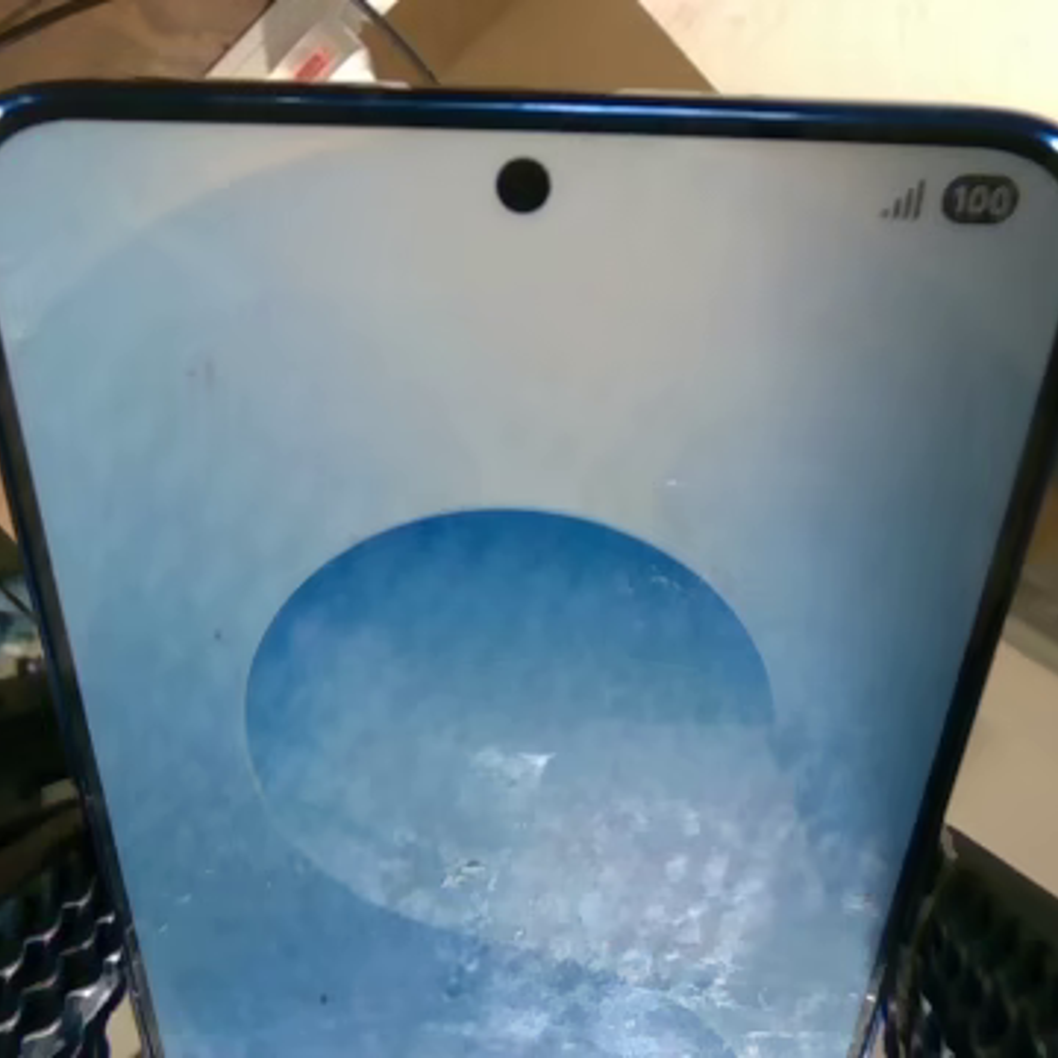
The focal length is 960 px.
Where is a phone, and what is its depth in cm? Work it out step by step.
Pixel: (527, 398)
Edge pixels: (31, 566), (1012, 579)
Size in pixels = sqrt((1012 - 31)^2 + (579 - 566)^2) = 981 px
Actual size ≈ 7.6 cm
Depth = focal length * actual size / size in pixels = 960 * 7.6 / 981 = 7.4 cm
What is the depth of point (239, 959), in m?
0.090
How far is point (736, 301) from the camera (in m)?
0.065
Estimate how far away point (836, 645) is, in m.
0.076
